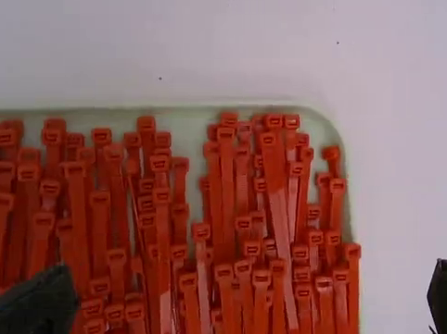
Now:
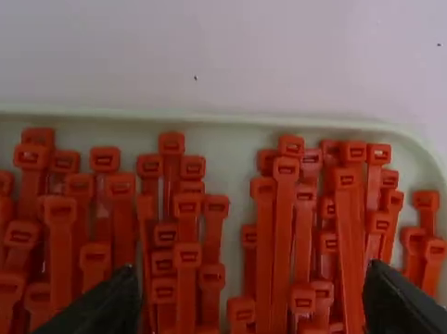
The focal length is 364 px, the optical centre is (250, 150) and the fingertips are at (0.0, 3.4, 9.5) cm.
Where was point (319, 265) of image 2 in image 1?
[256, 201]
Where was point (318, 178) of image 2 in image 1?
[250, 141]
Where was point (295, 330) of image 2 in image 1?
[239, 243]
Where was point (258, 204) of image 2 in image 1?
[209, 161]
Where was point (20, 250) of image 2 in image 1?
[50, 197]
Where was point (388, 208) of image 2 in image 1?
[302, 159]
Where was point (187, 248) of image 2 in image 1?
[161, 191]
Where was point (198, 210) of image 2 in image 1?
[167, 166]
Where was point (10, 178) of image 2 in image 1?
[38, 153]
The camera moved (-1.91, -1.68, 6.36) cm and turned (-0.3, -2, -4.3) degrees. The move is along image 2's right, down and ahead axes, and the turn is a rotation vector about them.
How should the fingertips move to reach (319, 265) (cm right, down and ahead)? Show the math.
Same point in image 1: (256, 201)
Lens distortion: small
Without the rotation = (256, 201) rotated by (0.3, 2, 4.3) degrees = (265, 200)
Disparity in y = 200 - 265 = -65 px
Pixels from centre = 200 - 150 = 50 px
Depth = (focal length · move down - pixels from centre · move ahead) / disparity = (364 · (-1.68) - 50 · 6.36) / (-65) = (-611.52 - 318) / (-65) = -929.52 / (-65) = 14.3 cm
Right of the camera = (x - centre x) · depth / focal length = (319 - 250) · 14.3 / 364 = 2.7 cm
Down from the camera = (y - centre y) · depth / focal length = (265 - 150) · 14.3 / 364 = 4.5 cm
Offset = (right, down, depth) - fingertips = (2.7, 4.5, 14.3) - (0.0, 3.4, 9.5) = (2.7, 1.1, 4.8) cm
Would the fingertips close on that exact spot? no
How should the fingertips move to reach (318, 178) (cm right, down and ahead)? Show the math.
Same point in image 1: (250, 141)
Lens distortion: small
Without the rotation = (250, 141) rotated by (0.3, 2, 4.3) degrees = (263, 140)
Disparity in x = 263 - 318 = -55 px
Pixels from centre = 263 - 250 = 13 px
Depth = (focal length · move right - pixels from centre · move ahead) / disparity = (364 · (-1.91) - 13 · 6.36) / (-55) = (-695.24 - 82.68) / (-55) = -777.92 / (-55) = 14.1 cm
Right of the camera = (x - centre x) · depth / focal length = (318 - 250) · 14.1 / 364 = 2.6 cm
Down from the camera = (y - centre y) · depth / focal length = (178 - 150) · 14.1 / 364 = 1.1 cm
Offset = (right, down, depth) - fingertips = (2.6, 1.1, 14.1) - (0.0, 3.4, 9.5) = (2.6, -2.3, 4.6) cm
Would the fingertips close on that exact spot? no
